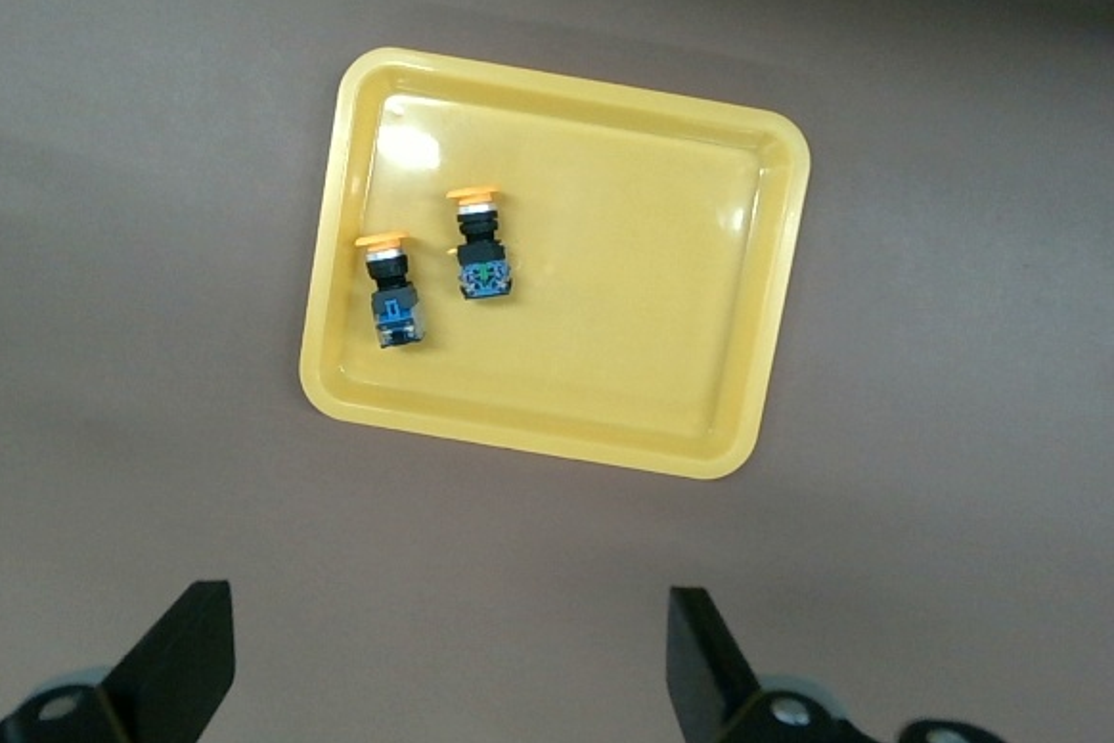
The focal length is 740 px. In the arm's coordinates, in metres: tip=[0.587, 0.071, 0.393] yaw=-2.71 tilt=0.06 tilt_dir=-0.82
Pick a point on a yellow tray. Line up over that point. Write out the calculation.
Yellow tray: at (732, 332)
Spot straight below the gripper: (497, 381)
Error right in the picture: about 0.175 m
Error up in the picture: about 0.036 m
Picture right, in the arm's axes = (cos(yaw), sin(yaw)) = (cos(-2.71), sin(-2.71)) = (-0.908, -0.418)
Picture up, in the arm's axes = (-sin(yaw), cos(yaw)) = (0.418, -0.908)
Move = error right * picture right + error up * picture up = 0.175 * (-0.908, -0.418) + 0.036 * (0.418, -0.908) = (-0.144, -0.106) m
Target = tip + move = (0.587, 0.071) + (-0.144, -0.106) = (0.443, -0.035) m
Length of the move = sqrt((-0.144)^2 + (-0.106)^2) = 0.179 m
Lined up before the move (within 0.02 m)? 0.179 >= 0.02, so no
